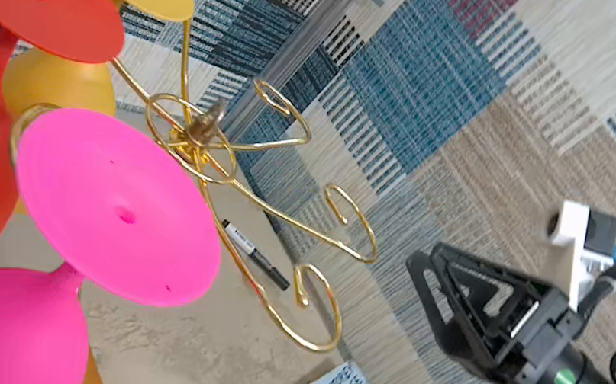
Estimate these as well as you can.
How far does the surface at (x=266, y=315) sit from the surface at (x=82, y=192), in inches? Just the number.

24.5

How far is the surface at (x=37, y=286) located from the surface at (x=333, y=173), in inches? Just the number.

29.4

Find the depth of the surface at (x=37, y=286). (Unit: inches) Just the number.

7.9

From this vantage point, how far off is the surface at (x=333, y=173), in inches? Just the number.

36.5

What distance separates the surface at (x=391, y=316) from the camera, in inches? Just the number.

33.6

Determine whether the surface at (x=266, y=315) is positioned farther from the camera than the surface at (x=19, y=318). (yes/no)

yes

